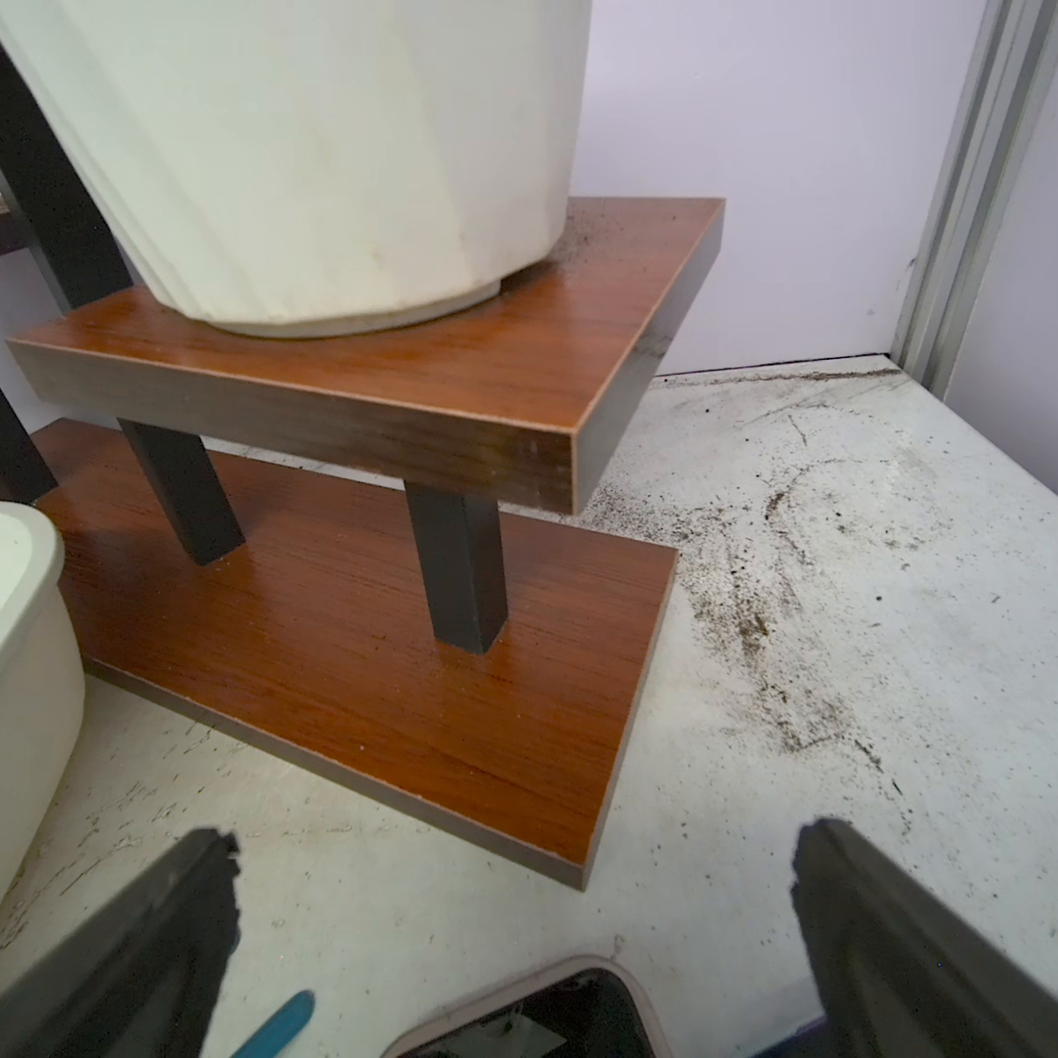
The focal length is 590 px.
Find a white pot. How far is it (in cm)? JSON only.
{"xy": [323, 156], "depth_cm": 10.1}
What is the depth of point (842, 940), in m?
0.083
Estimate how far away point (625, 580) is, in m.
0.283
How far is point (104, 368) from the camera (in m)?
0.138
